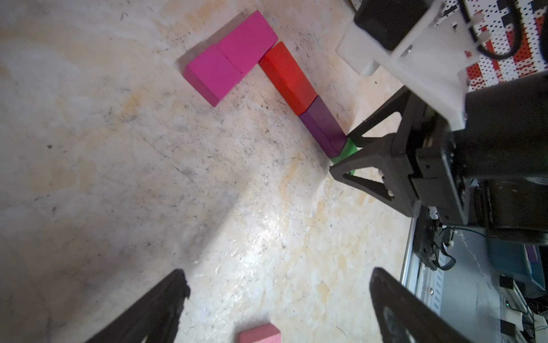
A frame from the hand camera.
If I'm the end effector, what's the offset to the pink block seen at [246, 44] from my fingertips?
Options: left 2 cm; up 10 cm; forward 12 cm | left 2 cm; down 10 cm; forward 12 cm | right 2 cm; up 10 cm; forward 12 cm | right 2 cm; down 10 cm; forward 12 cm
left 2 cm; up 10 cm; forward 12 cm
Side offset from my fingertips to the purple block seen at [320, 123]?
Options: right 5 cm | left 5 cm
right 5 cm
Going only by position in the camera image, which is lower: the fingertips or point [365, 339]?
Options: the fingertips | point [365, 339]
point [365, 339]
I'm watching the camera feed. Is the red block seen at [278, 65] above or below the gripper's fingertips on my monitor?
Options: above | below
above
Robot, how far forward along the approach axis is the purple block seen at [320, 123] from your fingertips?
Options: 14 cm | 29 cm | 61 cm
14 cm
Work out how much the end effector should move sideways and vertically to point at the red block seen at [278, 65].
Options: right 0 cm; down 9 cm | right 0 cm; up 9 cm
right 0 cm; up 9 cm
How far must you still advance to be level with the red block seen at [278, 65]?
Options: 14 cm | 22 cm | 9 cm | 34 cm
14 cm
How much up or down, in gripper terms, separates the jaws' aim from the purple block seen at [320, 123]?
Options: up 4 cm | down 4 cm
up 4 cm
